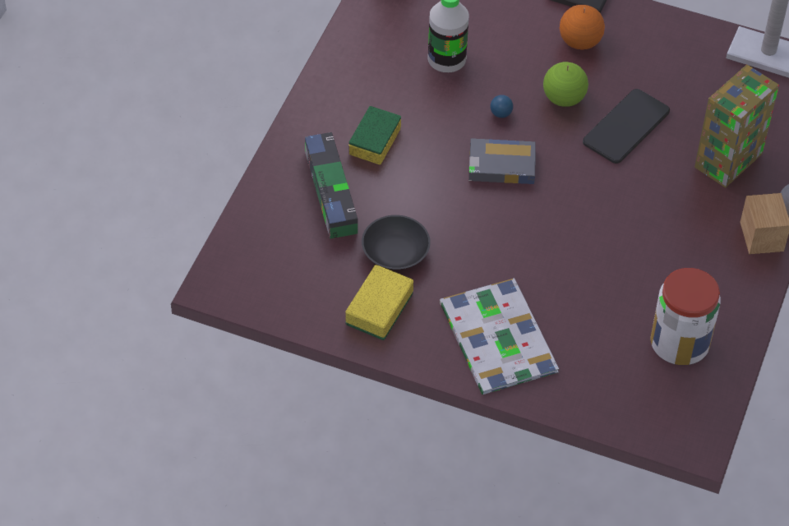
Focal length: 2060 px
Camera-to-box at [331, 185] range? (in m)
3.21
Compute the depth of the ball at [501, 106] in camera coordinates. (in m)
3.32
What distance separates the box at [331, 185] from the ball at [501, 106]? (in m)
0.32
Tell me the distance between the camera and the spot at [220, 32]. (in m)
4.65
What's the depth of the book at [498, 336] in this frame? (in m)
3.08
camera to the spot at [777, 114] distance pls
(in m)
3.37
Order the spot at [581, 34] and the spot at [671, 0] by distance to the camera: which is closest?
spot at [581, 34]
